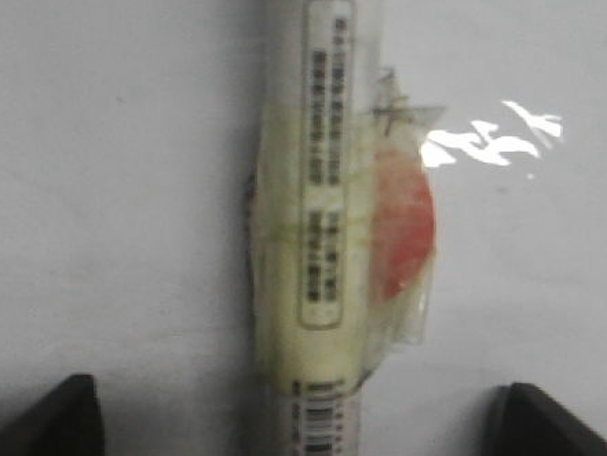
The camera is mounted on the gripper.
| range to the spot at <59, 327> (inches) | 4.7 |
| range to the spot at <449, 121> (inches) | 4.6 |
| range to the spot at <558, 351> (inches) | 4.9 |
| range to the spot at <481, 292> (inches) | 4.8 |
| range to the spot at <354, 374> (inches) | 3.9 |
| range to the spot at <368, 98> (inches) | 3.6 |
